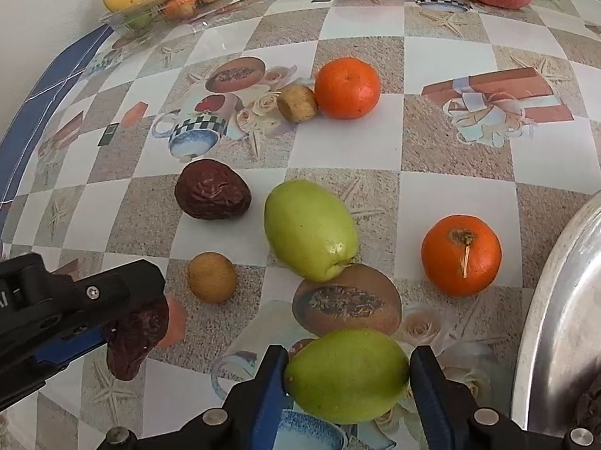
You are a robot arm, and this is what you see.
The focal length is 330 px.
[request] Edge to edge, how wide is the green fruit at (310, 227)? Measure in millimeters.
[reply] 48 mm
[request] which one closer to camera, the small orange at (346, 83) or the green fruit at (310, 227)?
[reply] the green fruit
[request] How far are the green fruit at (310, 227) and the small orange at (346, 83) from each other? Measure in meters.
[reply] 0.091 m
